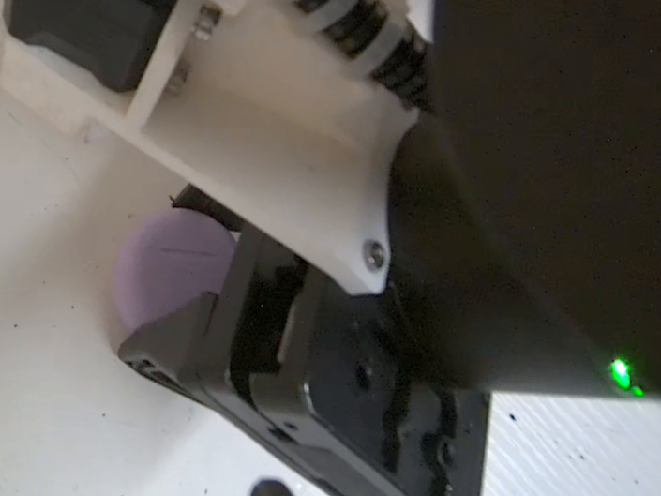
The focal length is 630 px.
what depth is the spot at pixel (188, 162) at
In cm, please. 12.2 centimetres or so.
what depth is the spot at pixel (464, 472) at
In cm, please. 16.4 centimetres or so.
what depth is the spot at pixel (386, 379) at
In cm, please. 14.6 centimetres or so.
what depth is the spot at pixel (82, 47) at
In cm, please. 10.8 centimetres or so.
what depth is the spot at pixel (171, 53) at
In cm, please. 10.5 centimetres or so.
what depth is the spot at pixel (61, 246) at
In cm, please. 21.2 centimetres or so.
